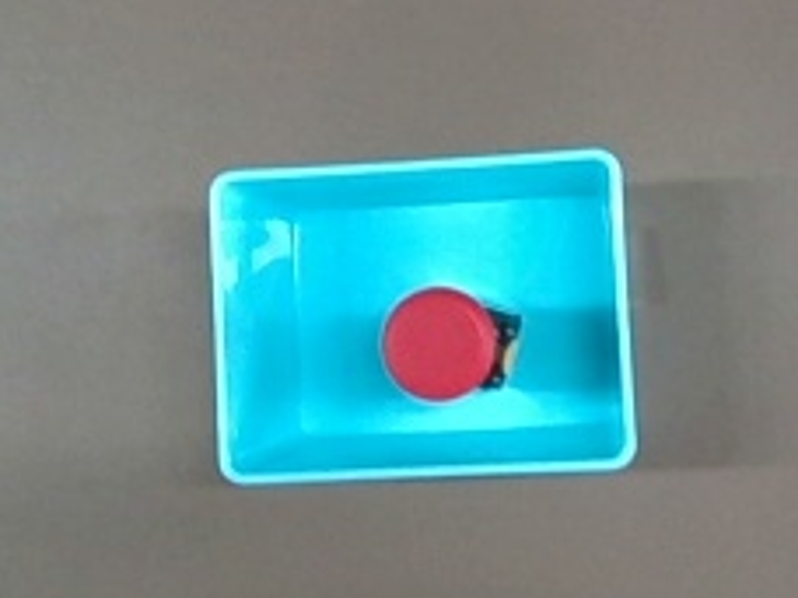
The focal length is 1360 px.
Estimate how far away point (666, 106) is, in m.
0.529
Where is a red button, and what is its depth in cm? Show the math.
Position in the image: (439, 347)
Edge pixels: (385, 362), (495, 325)
Size in pixels = √((495 - 385)² + (362 - 325)²) = 116 px
Actual size ≈ 3.9 cm
Distance from the camera = focal length × actual size / size in pixels = 1360 × 3.9 / 116 = 45.7 cm
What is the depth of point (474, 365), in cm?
45.2
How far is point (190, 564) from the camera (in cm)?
53.5
